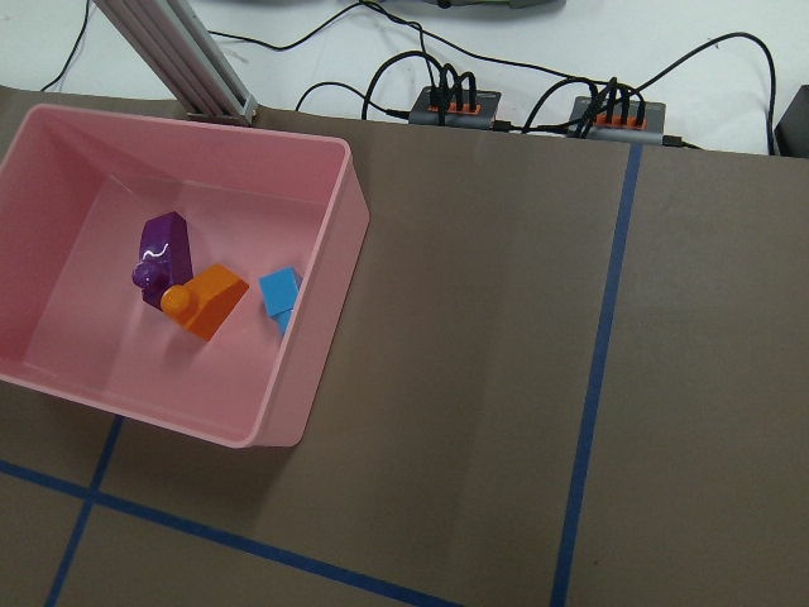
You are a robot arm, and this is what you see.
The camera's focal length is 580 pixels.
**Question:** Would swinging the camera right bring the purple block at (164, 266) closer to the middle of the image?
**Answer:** no

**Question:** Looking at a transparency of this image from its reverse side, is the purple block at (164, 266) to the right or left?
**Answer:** right

